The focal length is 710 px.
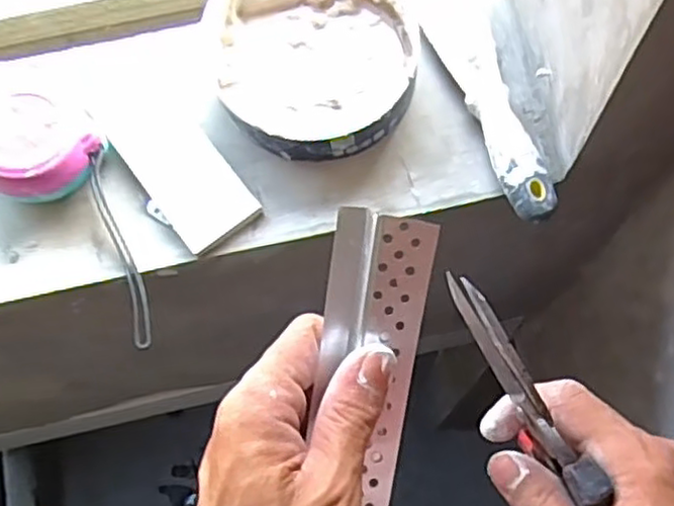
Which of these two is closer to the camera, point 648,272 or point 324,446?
point 324,446

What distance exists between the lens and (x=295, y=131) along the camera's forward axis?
486mm

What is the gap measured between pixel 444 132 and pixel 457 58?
5.5 centimetres

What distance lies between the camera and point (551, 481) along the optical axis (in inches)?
10.69

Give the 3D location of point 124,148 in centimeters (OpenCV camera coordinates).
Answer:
(-14.8, -7.3, 52.5)

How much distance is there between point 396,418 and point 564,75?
0.291 metres

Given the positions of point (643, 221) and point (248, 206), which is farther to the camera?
point (643, 221)

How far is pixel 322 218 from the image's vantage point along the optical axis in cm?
50.6

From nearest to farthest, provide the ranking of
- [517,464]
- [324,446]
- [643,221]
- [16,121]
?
[324,446], [517,464], [16,121], [643,221]

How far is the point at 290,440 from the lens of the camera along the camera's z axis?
0.817ft

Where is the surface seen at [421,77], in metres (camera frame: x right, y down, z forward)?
(0.063, -0.128, 0.530)

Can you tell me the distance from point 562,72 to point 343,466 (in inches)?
13.00

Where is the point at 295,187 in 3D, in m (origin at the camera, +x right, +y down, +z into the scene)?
(-0.029, -0.046, 0.515)

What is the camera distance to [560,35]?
1.508 ft

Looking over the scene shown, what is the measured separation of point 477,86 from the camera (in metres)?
0.516

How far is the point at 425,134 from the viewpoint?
20.60 inches

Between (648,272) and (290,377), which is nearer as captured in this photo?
(290,377)

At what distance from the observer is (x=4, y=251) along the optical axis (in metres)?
0.518

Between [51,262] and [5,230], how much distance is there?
43 millimetres

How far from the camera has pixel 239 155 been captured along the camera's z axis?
1.715 ft

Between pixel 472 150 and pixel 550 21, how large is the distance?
3.91 inches

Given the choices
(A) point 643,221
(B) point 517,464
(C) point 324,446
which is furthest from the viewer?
(A) point 643,221
